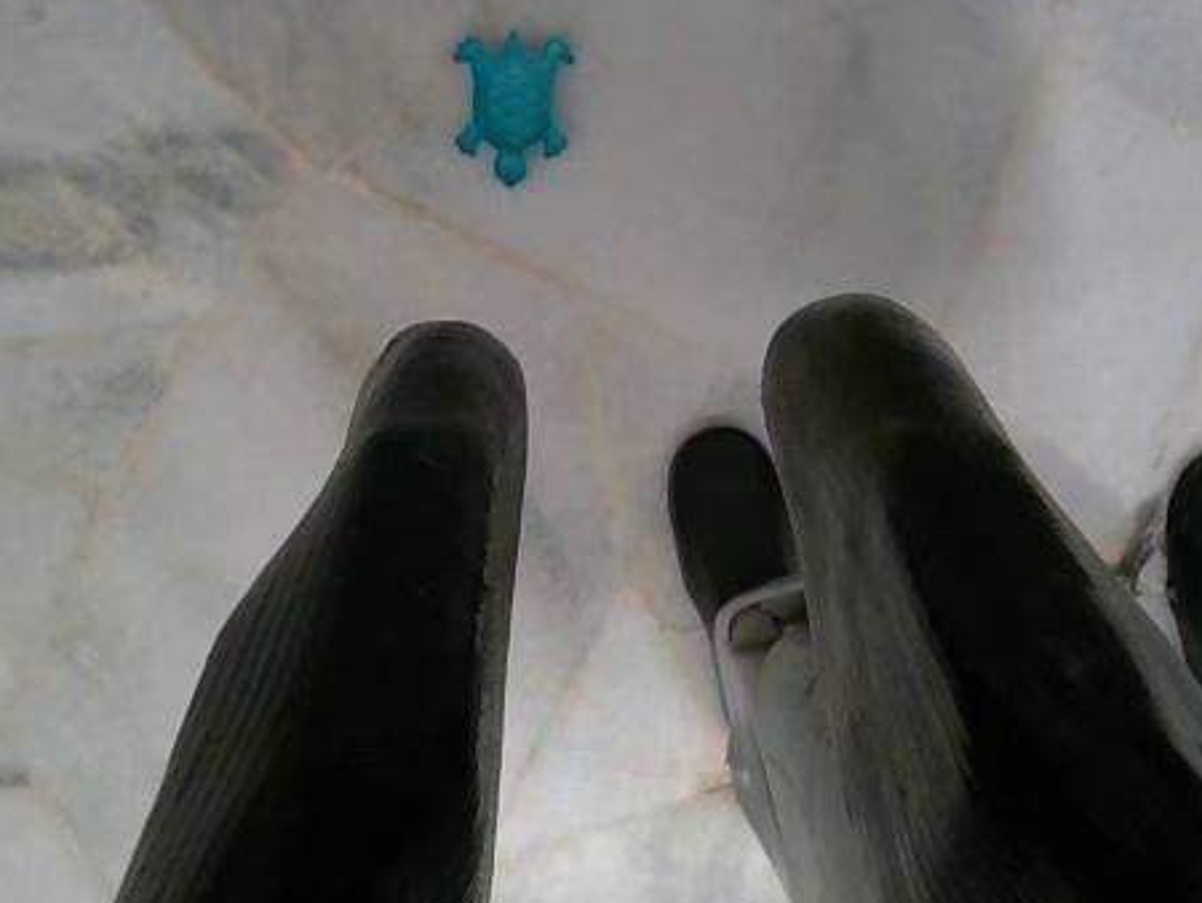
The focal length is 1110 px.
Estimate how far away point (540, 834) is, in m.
0.65
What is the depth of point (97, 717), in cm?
67.1
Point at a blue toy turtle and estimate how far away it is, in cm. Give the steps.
Location: (511, 100)
Opposite edges: (514, 33), (514, 185)
Size in pixels = 185 − 33 = 152 px
Real size ≈ 9.1 cm
Distance from the camera = focal length × real size / size in pixels = 1110 × 9.1 / 152 = 66.5 cm
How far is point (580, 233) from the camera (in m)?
0.66
